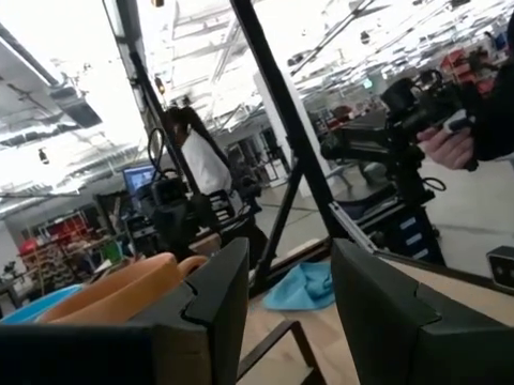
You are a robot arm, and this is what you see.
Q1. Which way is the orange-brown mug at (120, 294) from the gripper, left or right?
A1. For the orange-brown mug at (120, 294), it's left.

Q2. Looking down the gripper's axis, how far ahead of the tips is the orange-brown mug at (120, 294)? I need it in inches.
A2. 2.4 inches along the approach axis.

